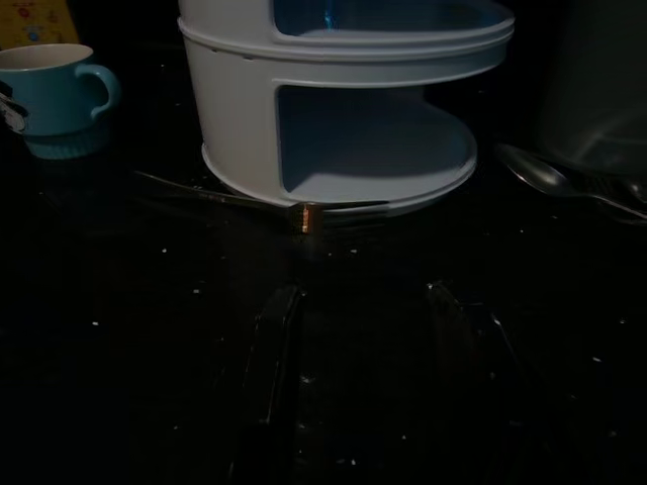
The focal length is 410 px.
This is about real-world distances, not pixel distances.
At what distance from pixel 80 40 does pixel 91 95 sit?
0.389 ft

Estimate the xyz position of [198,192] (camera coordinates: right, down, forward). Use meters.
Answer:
(-0.095, -0.037, 0.304)

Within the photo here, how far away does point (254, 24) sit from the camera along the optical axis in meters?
0.23

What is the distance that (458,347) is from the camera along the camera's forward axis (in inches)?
3.48

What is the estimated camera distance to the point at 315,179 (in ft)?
0.95

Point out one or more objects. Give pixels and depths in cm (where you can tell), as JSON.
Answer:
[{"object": "blue mug", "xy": [57, 95], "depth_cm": 32.3}, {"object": "white-and-blue tiered container", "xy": [344, 102]}]

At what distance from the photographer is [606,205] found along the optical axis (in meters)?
0.30

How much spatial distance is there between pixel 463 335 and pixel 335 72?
0.18 metres

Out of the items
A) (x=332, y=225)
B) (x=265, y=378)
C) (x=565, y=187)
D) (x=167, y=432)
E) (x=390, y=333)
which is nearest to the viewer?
(x=265, y=378)

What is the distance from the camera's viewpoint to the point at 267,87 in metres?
0.25

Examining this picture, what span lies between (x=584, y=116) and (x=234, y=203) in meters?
0.29

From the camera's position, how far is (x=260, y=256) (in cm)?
25.3

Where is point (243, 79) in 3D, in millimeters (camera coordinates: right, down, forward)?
(-53, -102, 256)

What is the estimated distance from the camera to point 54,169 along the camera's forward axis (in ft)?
1.08

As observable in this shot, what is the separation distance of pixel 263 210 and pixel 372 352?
13.4 centimetres

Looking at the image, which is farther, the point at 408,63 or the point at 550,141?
the point at 550,141

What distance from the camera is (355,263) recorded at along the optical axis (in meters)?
0.25

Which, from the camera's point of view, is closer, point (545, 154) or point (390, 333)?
point (390, 333)
